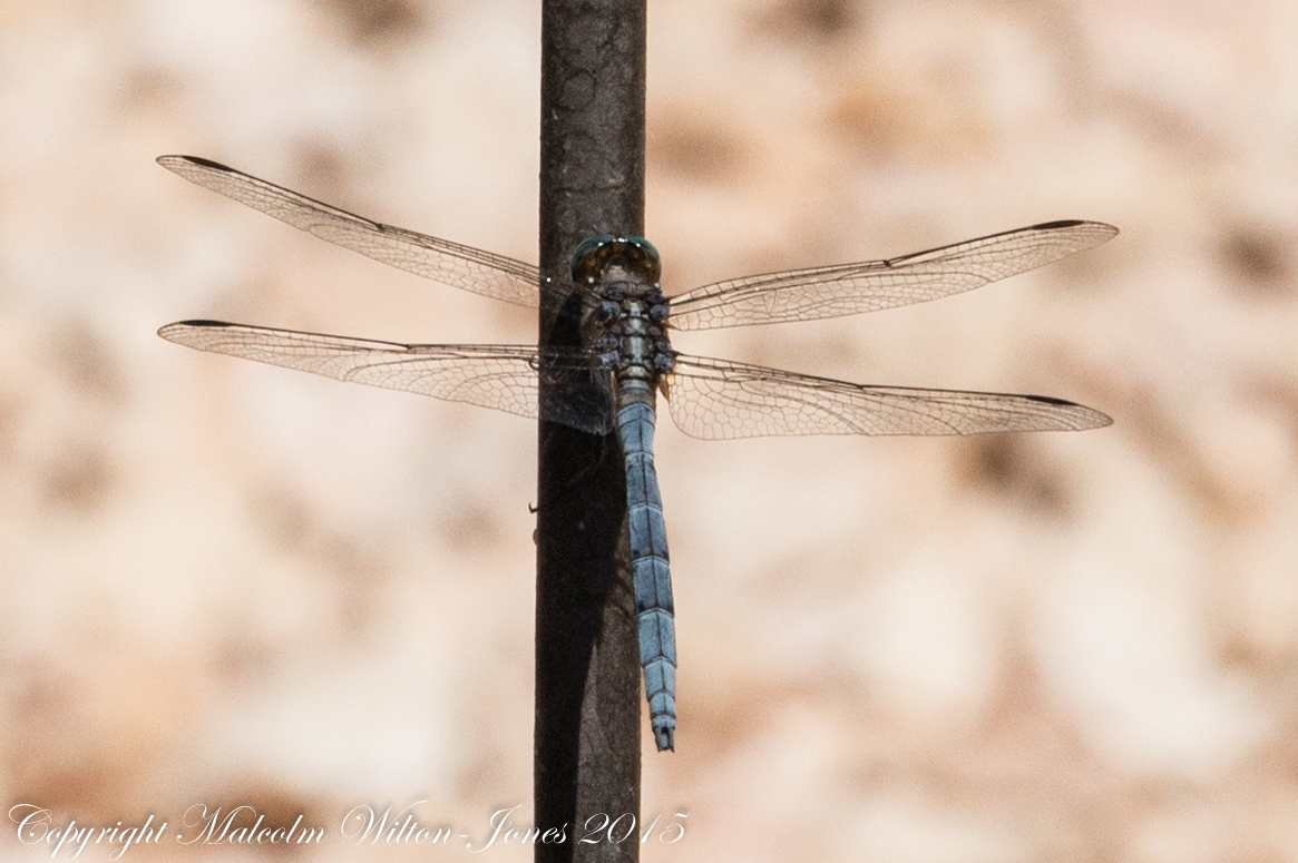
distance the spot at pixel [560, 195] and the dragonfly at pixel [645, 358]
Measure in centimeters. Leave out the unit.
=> 1.7
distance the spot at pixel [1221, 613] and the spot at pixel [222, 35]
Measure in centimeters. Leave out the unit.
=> 8.5
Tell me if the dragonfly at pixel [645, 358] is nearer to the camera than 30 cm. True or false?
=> true
